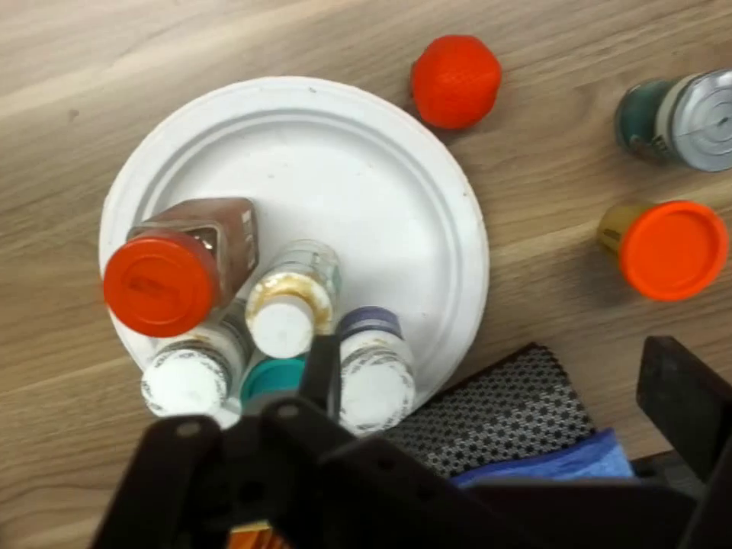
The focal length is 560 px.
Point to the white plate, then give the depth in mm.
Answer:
(384, 197), 323 mm

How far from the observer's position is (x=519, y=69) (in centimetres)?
30.3

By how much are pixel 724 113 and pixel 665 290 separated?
0.287 ft

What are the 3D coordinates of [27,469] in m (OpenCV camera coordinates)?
(-0.227, 0.131, 0.383)

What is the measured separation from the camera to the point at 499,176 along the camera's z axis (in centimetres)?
32.0

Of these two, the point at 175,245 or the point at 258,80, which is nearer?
the point at 175,245

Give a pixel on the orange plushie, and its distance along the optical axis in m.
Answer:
[457, 82], 0.265 m

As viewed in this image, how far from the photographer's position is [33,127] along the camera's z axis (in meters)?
0.319

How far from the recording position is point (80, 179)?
1.070 ft

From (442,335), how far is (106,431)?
230mm

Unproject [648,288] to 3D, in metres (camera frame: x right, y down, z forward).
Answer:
(0.143, 0.007, 0.279)

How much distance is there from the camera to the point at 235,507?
113mm

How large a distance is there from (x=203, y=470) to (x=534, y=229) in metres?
0.270

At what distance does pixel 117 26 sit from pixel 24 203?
0.115 meters

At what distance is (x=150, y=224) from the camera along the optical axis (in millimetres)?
251

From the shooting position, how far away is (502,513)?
0.282ft

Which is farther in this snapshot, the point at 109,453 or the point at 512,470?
the point at 109,453

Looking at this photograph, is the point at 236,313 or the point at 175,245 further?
the point at 236,313

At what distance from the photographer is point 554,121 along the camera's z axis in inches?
12.21
